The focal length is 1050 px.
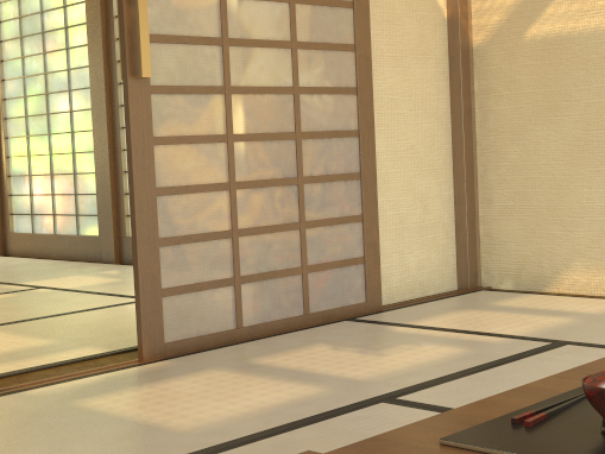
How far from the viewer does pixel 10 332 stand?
4409 mm

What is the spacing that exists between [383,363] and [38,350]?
1356 millimetres

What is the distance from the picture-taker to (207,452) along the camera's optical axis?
2515 millimetres

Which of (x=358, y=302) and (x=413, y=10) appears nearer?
(x=358, y=302)

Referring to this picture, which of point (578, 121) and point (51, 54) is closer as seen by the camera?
point (578, 121)

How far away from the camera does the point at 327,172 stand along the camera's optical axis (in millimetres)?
4364

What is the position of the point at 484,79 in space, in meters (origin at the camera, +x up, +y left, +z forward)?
(0.71, -0.87, 5.13)

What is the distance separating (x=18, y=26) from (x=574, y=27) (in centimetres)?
462

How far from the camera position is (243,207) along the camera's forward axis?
402cm

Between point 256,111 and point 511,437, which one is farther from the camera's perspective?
point 256,111

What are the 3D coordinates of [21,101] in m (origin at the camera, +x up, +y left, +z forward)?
(0.96, 2.14, 7.93)

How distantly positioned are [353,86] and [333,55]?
175 mm

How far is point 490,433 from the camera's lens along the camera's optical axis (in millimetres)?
1326

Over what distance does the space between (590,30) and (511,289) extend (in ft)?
4.13

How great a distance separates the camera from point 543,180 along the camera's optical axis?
195 inches

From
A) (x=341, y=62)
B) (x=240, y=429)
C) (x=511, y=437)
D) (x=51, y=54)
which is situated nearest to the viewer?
(x=511, y=437)

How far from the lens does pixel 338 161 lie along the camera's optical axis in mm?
4411

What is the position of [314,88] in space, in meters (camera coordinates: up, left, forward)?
(0.56, -0.05, 4.29)

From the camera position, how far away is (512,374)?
127 inches

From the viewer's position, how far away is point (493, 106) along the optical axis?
5.11 meters

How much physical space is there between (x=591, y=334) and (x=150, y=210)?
163 cm

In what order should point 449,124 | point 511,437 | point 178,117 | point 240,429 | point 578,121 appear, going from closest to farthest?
point 511,437, point 240,429, point 178,117, point 578,121, point 449,124

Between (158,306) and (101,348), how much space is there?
38 centimetres
